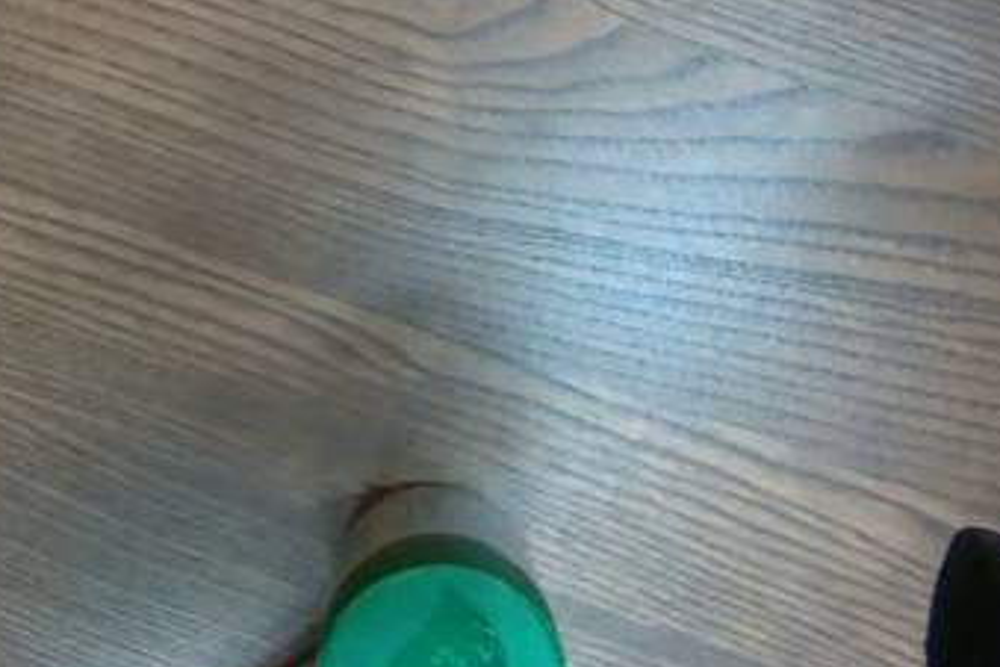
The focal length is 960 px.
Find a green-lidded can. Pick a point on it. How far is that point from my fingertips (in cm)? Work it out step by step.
Where the fingertips would meet: pixel (376, 584), depth ~ 9.5 cm
Green-lidded can: pixel (438, 653), depth ~ 24.3 cm
Ahead = object depth - fingertip depth = 24.3 - 9.5 = 14.8 cm
Right of the fingertips ~ 1.4 cm
Down from the fingertips ~ 7.0 cm
Straight-line distance = sqrt(ahead**2 + right**2 + down**2) = sqrt(14.8**2 + 1.4**2 + 7.0**2) = 16.4 cm
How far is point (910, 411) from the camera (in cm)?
32.4
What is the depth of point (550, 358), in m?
0.327
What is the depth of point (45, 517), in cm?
33.0
